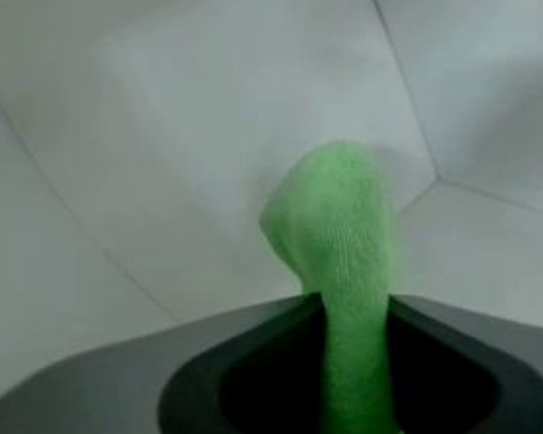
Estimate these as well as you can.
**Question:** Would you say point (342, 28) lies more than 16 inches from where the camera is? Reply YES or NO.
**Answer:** NO.

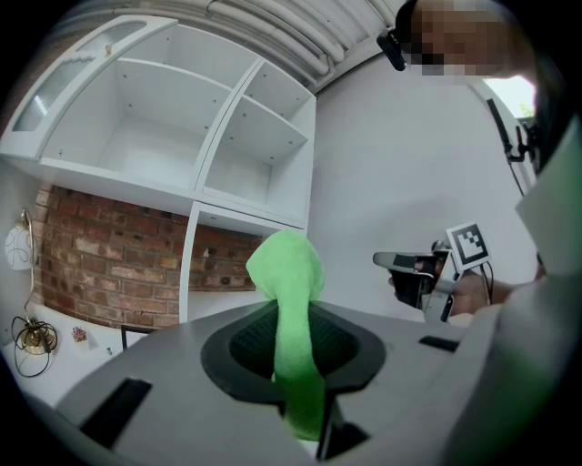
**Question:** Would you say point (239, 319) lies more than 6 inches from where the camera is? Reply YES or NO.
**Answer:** NO.

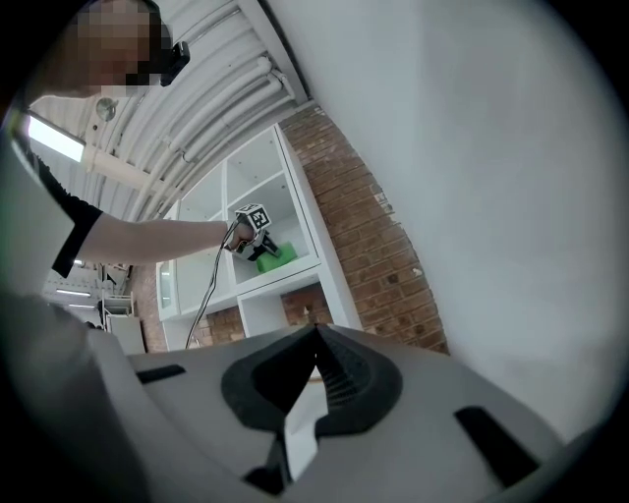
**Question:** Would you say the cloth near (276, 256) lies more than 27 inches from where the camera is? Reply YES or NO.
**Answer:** NO.

